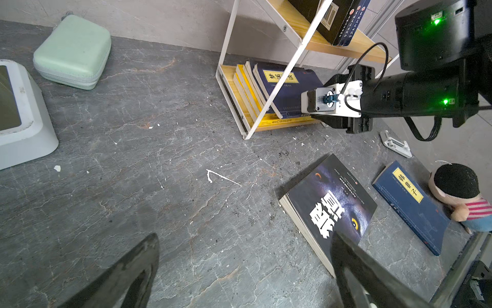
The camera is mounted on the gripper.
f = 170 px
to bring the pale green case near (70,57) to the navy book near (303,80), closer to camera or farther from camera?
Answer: farther
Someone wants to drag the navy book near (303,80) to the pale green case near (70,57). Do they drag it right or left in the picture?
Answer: left
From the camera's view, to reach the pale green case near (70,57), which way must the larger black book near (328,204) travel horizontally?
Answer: left
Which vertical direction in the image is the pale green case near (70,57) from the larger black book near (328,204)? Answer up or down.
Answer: up
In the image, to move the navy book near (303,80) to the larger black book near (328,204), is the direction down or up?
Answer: down
